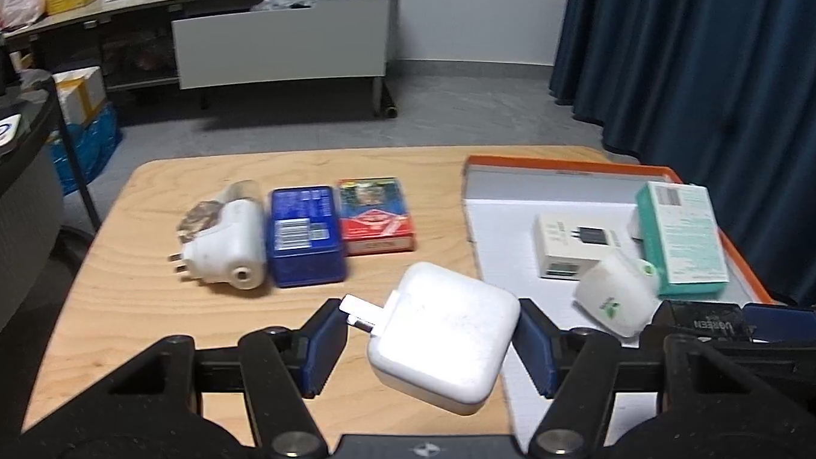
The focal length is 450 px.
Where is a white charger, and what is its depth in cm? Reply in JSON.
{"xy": [444, 344], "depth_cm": 12.5}
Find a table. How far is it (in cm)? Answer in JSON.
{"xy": [130, 271], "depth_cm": 31.1}
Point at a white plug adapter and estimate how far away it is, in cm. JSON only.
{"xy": [224, 250], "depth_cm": 28.7}
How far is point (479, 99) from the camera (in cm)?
159.0
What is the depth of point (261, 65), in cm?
110.5
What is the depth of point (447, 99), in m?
1.561
